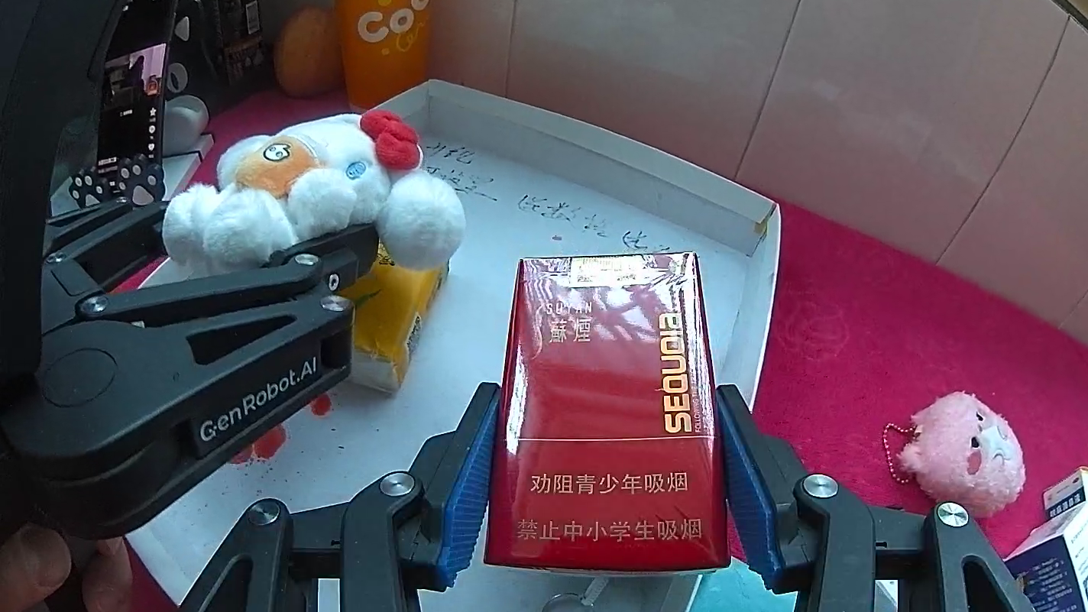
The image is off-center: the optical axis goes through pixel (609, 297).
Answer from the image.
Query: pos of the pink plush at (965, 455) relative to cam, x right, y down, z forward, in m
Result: (0.168, 0.080, 0.162)
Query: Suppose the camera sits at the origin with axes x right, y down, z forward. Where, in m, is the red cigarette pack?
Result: (0.001, 0.036, 0.098)
